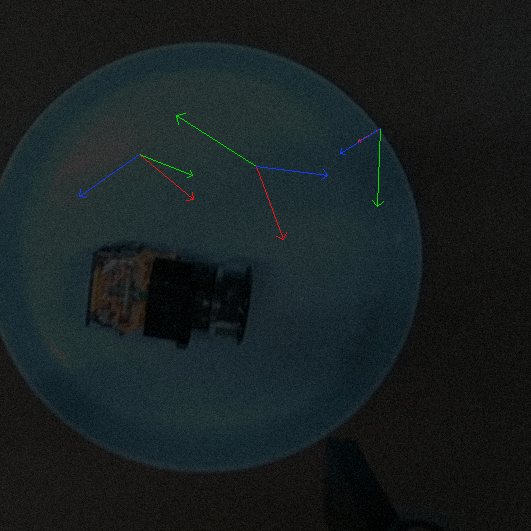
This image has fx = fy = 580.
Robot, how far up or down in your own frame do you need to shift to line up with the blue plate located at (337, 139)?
102 millimeters up.
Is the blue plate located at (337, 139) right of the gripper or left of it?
Right.
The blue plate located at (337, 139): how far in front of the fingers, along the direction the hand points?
92 millimeters.
